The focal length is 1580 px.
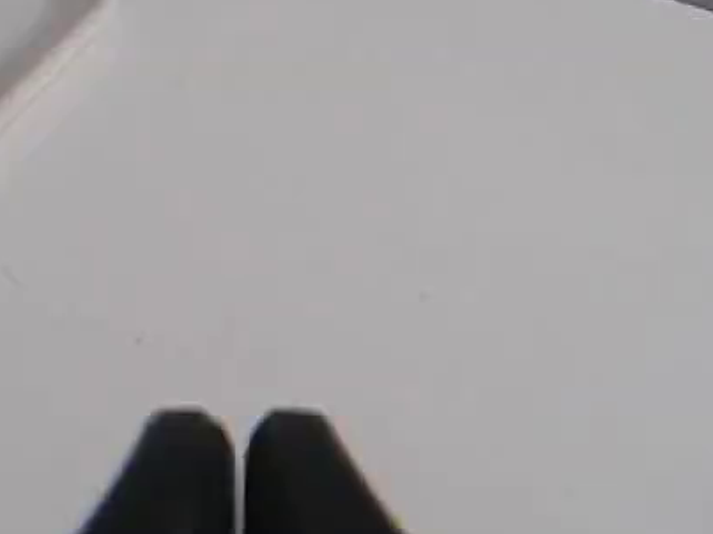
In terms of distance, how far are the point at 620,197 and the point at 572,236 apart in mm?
36

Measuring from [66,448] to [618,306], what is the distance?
0.192m

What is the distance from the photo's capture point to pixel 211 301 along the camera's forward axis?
1.449ft

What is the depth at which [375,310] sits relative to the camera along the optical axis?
0.461 meters

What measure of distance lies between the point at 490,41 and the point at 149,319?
0.238m

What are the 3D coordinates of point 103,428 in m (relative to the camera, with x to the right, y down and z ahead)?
(-0.062, 0.040, 0.388)

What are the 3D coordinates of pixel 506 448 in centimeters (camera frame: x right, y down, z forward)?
(3.9, 4.8, 42.7)

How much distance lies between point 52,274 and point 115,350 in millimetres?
33

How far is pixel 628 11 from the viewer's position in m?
0.662

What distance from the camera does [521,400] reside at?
1.459 ft

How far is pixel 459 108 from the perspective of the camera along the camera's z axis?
0.567m

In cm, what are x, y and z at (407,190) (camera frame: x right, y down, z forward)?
(1.7, -2.5, 51.7)

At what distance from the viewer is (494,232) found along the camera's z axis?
0.509 metres

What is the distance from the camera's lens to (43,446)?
37.7 centimetres

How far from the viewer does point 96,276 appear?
43.5 centimetres

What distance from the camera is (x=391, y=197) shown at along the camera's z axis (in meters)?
0.511

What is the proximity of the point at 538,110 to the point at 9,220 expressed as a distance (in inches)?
8.54

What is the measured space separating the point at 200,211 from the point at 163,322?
0.185ft
